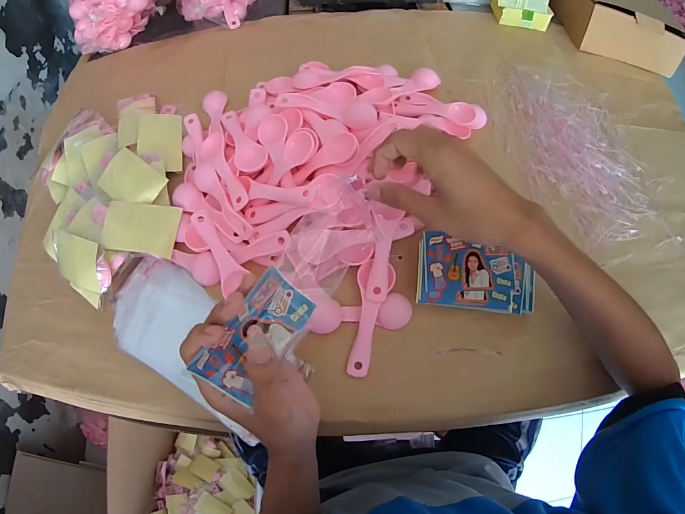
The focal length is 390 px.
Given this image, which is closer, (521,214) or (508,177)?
(521,214)

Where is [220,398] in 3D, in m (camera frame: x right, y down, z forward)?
(-0.082, 0.099, 0.244)

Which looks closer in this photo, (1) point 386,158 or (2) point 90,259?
(1) point 386,158

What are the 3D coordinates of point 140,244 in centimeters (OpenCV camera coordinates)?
(-21.7, -1.3, 37.5)

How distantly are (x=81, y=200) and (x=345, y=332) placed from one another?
14.17 inches

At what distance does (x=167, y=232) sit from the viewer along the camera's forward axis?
15.22 inches

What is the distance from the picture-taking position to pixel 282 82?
1.488 feet

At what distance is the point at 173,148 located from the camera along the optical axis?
1.456ft

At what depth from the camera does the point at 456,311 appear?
365mm

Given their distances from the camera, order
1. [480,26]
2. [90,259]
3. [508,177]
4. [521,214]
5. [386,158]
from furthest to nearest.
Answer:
[480,26]
[508,177]
[90,259]
[386,158]
[521,214]

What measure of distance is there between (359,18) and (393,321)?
1.551 ft

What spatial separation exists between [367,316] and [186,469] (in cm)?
81.6

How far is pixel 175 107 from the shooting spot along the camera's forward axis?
1.538ft

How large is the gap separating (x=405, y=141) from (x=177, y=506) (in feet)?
3.23

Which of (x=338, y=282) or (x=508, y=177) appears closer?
(x=338, y=282)

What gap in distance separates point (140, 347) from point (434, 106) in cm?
43.8

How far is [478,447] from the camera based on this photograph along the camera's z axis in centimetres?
57.1

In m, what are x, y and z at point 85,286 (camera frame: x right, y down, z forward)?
(-0.295, 0.037, 0.373)

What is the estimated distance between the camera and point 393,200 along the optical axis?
0.31m

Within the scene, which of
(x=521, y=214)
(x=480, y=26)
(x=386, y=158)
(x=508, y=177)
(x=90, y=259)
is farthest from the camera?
(x=480, y=26)

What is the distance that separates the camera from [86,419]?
98.0cm

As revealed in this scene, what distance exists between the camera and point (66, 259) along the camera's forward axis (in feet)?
1.24

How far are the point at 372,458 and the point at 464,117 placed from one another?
0.53 metres
